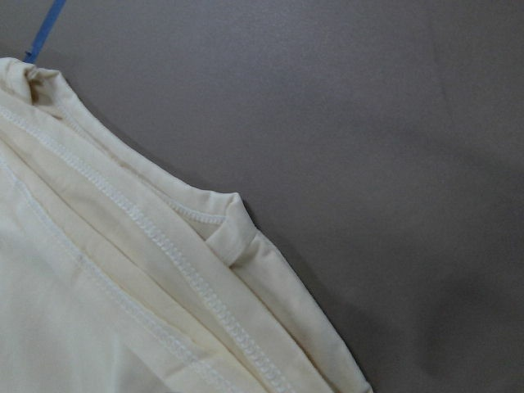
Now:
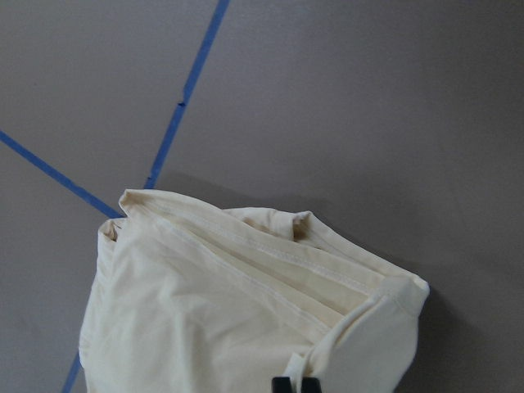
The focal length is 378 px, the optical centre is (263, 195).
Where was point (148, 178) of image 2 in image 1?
[27, 53]
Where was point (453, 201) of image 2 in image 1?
[435, 82]
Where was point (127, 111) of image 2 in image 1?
out of view
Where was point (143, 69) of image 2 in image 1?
out of view
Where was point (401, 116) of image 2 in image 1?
out of view
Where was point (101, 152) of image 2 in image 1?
out of view
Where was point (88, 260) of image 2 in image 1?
out of view
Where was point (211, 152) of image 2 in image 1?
[107, 16]
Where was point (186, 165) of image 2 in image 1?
[73, 35]
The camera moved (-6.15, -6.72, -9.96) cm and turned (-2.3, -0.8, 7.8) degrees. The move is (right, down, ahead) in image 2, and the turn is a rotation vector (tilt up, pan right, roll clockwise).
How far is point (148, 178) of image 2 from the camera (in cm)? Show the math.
In image 1: (27, 53)
Lens distortion: small
Without the rotation = (27, 53) rotated by (2.3, 0.8, -7.8) degrees = (13, 70)
Shift in x = 13 - 148 = -135 px
Pixels from centre = 13 - 263 = -250 px
Depth = (focal length * move right - pixels from centre * move ahead) / shift = (378 * (-6.15) - (-250) * (-9.96)) / (-135) = (-2324.7 - 2490) / (-135) = -4814.7 / (-135) = 35.7 cm
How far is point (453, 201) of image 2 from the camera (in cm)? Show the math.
In image 1: (435, 82)
Lens distortion: small
Without the rotation = (435, 82) rotated by (2.3, 0.8, -7.8) degrees = (426, 41)
Shift in y = 41 - 201 = -160 px
Pixels from centre = 41 - 195 = -154 px
Depth = (focal length * move down - pixels from centre * move ahead) / shift = (378 * (-6.72) - (-154) * (-9.96)) / (-160) = (-2540.16 - 1533.84) / (-160) = -4074 / (-160) = 25.5 cm
